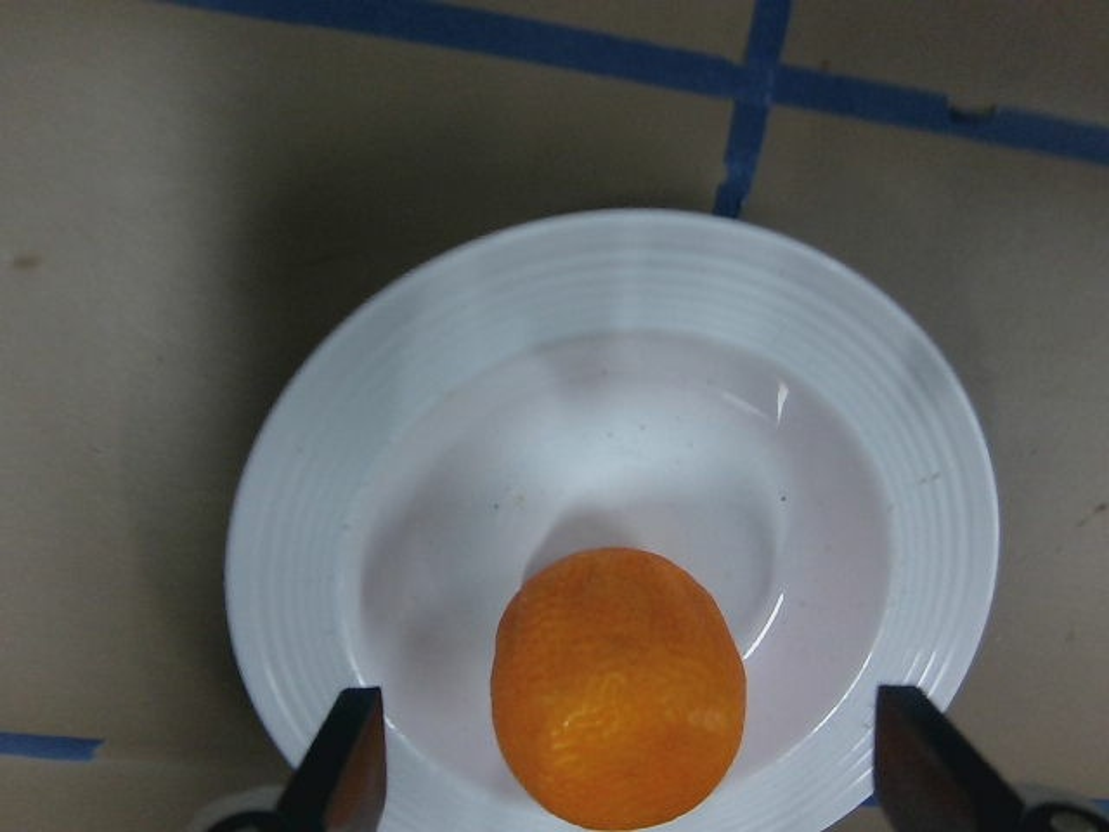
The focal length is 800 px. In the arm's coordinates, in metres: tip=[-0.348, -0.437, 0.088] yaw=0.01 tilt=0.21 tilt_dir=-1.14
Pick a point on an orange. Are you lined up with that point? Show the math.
Orange: at (617, 685)
Where the gripper would land: (572, 508)
Gap right in the picture ≈ 0.005 m
Gap up in the picture ≈ -0.019 m
Picture right, in the arm's axes = (cos(yaw), sin(yaw)) = (cos(0.01), sin(0.01)) = (1.000, 0.010)
Picture up, in the arm's axes = (-sin(yaw), cos(yaw)) = (-0.010, 1.000)
Move = gap right × picture right + gap up × picture up = 0.005 × (1.000, 0.010) + (-0.019) × (-0.010, 1.000) = (0.005, -0.019) m
Target = tip + move = (-0.348, -0.437) + (0.005, -0.019) = (-0.343, -0.456) m
Length of the move = √(0.005² + (-0.019)²) = 0.01965 m
Lined up (within 0.02 m)? 0.01965 < 0.02, so yes
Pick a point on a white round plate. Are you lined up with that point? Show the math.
White round plate: at (676, 385)
Where the gripper would land: (572, 508)
Gap right in the picture ≈ 0.030 m
Gap up in the picture ≈ 0.042 m
Picture right, in the arm's axes = (cos(yaw), sin(yaw)) = (cos(0.01), sin(0.01)) = (1.000, 0.010)
Picture up, in the arm's axes = (-sin(yaw), cos(yaw)) = (-0.010, 1.000)
Move = gap right × picture right + gap up × picture up = 0.030 × (1.000, 0.010) + 0.042 × (-0.010, 1.000) = (0.030, 0.042) m
Target = tip + move = (-0.348, -0.437) + (0.030, 0.042) = (-0.318, -0.395) m
Length of the move = √(0.030² + 0.042²) = 0.052 m
Lined up (within 0.02 m)? 0.052 ≥ 0.02, so no
